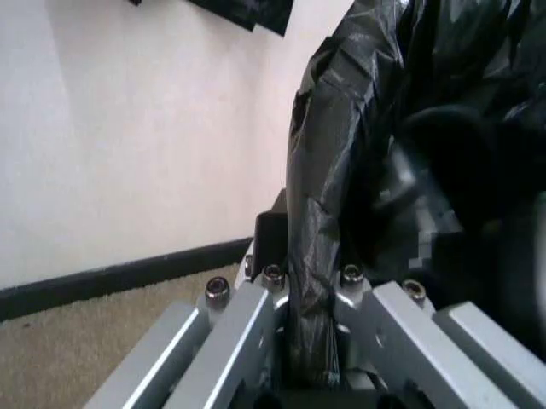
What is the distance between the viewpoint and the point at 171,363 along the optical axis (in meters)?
0.070

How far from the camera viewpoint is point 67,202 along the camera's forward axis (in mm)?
410

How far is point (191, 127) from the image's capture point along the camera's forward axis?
1.448 ft

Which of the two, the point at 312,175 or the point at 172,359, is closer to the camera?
the point at 172,359

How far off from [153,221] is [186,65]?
0.220 m

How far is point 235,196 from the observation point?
1.821ft

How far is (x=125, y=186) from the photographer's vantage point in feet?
1.438

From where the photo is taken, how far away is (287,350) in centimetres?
9.1

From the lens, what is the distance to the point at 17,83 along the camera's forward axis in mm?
317

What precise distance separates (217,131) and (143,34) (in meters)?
0.154

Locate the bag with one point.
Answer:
(359,171)

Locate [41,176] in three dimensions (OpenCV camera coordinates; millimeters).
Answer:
(-317, -30, 376)

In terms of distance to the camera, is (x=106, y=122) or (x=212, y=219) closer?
(x=106, y=122)

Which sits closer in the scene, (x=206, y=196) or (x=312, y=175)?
(x=312, y=175)

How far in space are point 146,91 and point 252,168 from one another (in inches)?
8.56

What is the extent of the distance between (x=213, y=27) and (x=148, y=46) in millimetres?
90

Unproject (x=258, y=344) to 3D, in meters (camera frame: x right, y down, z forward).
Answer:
(-0.004, 0.030, 0.079)

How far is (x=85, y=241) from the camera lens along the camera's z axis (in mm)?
454
